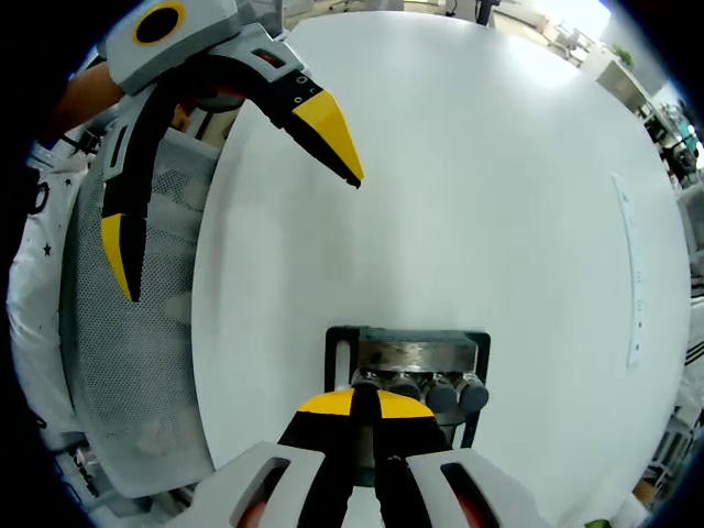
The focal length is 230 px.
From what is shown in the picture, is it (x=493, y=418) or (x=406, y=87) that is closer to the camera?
(x=493, y=418)

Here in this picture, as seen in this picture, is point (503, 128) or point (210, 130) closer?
point (503, 128)

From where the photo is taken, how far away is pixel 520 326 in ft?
0.573

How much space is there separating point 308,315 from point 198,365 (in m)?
0.148

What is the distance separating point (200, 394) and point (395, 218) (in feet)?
0.909

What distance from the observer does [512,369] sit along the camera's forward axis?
0.171 metres

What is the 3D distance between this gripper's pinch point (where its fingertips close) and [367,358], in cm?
2.0

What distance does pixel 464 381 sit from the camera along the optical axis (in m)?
0.126

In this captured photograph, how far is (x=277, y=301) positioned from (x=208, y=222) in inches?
4.96

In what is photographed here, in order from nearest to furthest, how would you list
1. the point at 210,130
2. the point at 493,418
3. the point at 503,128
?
the point at 493,418 < the point at 503,128 < the point at 210,130

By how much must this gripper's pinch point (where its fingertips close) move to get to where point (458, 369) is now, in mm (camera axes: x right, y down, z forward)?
(57, -4, 9)

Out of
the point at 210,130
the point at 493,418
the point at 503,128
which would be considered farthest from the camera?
the point at 210,130

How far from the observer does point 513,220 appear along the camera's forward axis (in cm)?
18.5

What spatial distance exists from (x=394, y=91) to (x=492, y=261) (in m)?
0.224

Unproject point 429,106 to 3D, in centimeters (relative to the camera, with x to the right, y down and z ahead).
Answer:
(7.6, -19.9, 20.4)

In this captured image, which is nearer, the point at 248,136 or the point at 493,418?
the point at 493,418

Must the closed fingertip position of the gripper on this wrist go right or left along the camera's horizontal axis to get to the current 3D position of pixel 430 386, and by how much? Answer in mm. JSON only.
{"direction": "right", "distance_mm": 36}

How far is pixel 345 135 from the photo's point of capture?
0.090 metres

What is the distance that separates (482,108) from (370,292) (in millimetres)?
261

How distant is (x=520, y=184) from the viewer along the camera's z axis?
0.614ft

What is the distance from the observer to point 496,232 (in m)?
0.185

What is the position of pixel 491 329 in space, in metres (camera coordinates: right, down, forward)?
(0.110, 0.043, 0.177)

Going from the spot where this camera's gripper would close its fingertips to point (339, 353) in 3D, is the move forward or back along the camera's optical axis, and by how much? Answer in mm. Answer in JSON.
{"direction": "forward", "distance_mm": 58}

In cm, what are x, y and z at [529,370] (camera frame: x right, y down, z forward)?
(15.9, 8.6, 16.9)

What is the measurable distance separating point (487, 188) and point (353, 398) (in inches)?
8.28

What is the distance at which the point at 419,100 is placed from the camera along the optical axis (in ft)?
0.677

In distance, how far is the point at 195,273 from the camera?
0.205m
